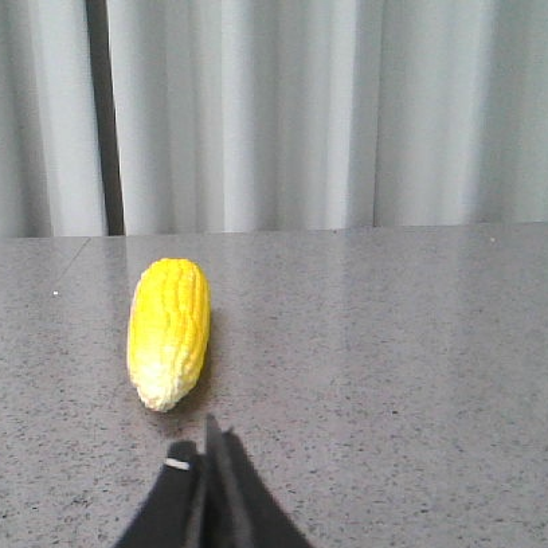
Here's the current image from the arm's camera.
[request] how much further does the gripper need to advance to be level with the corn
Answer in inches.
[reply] 9.2
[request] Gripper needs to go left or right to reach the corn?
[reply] left
